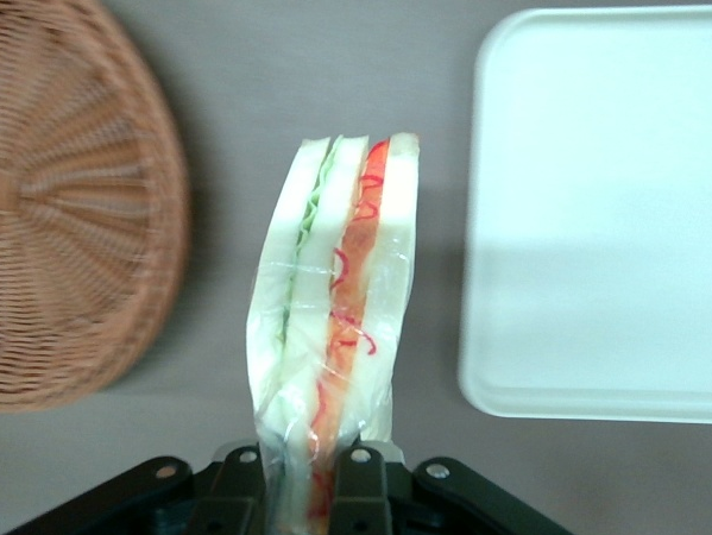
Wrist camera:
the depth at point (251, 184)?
I'd say 313mm.
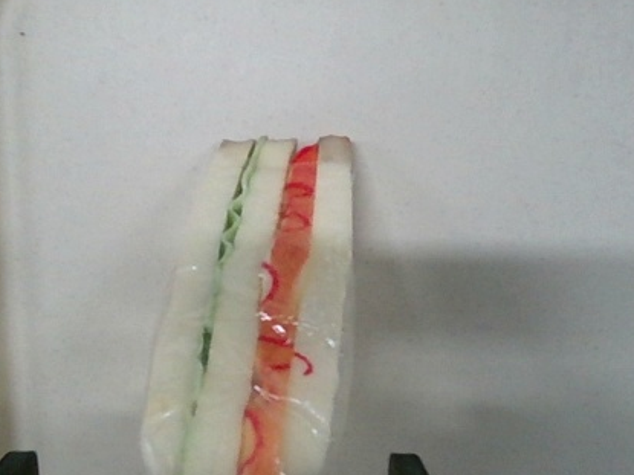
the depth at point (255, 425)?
I'd say 142mm.
